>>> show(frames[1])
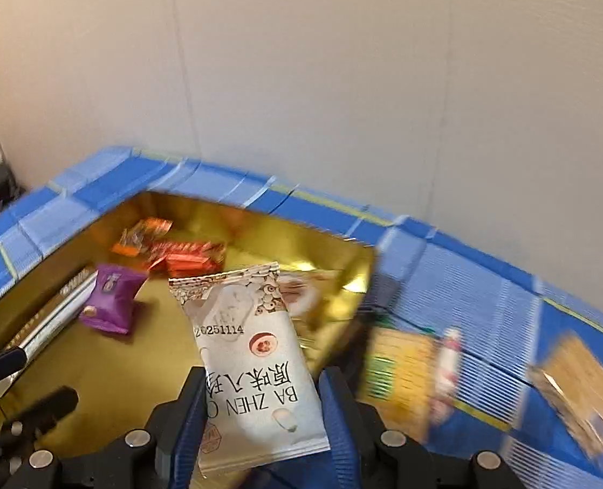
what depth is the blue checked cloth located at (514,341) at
Estimated at 237 mm.

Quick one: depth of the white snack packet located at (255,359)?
114 mm or so.

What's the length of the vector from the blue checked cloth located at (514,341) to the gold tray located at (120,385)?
roughly 326 mm

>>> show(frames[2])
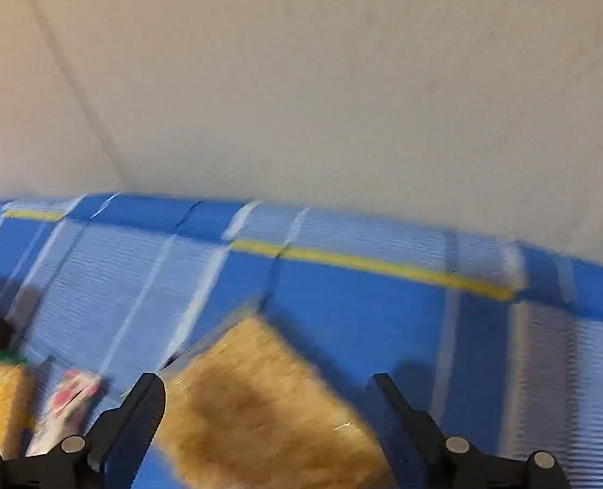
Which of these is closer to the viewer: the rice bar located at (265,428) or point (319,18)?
The rice bar located at (265,428), I think.

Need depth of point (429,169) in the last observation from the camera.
About 195 mm from the camera.

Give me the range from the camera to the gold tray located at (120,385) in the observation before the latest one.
The gold tray located at (120,385) in the observation before the latest one sits about 206 mm away.

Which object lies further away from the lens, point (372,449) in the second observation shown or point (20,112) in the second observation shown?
Probably point (20,112) in the second observation shown.

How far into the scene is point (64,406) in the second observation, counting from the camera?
Somewhere near 127 mm.

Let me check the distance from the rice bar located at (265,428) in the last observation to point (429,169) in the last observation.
It comes to 172 mm.

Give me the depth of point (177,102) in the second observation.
I'd estimate 207 mm.

